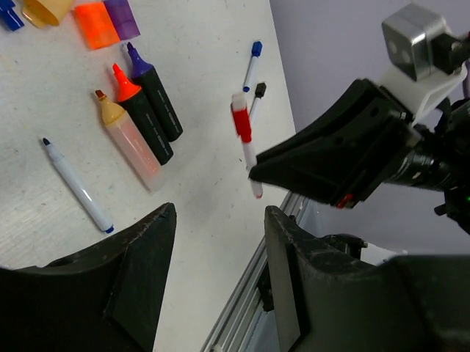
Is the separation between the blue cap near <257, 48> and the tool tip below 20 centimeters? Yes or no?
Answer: No
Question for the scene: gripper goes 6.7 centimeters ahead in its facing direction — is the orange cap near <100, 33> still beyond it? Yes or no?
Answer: Yes
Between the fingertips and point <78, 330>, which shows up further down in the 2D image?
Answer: Point <78, 330>
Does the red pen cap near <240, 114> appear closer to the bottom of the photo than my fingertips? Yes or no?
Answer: No
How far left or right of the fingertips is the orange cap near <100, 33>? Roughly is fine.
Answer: Left 10 centimeters
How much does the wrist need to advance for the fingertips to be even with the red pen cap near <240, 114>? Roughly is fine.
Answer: 8 centimeters
